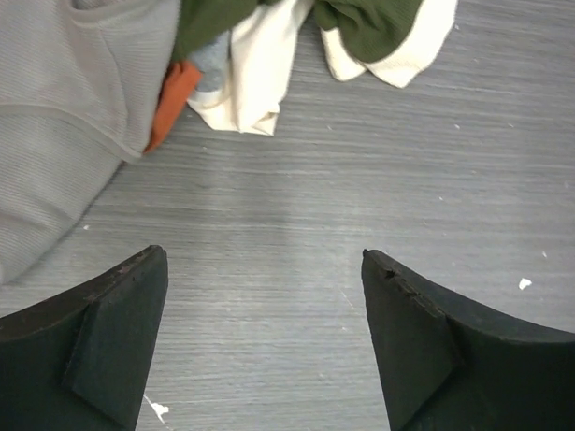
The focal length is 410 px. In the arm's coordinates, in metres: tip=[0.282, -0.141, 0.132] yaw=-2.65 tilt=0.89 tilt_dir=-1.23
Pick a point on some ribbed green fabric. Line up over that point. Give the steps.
Ribbed green fabric: at (370, 9)
Spot straight below the gripper: (233, 237)
Error right in the image ≈ 0.071 m
Error up in the image ≈ 0.131 m
Image right, in the arm's axes = (cos(yaw), sin(yaw)) = (cos(-2.65), sin(-2.65)) = (-0.882, -0.472)
Image up, in the arm's axes = (-sin(yaw), cos(yaw)) = (0.472, -0.882)
Move = error right × image right + error up × image up = 0.071 × (-0.882, -0.472) + 0.131 × (0.472, -0.882) = (-0.001, -0.149) m
Goal = tip + move = (0.282, -0.141) + (-0.001, -0.149) = (0.281, -0.290) m
Distance to move = √((-0.001)² + (-0.149)²) = 0.149 m
Already lined up (within 0.02 m)? 0.149 ≥ 0.02, so no
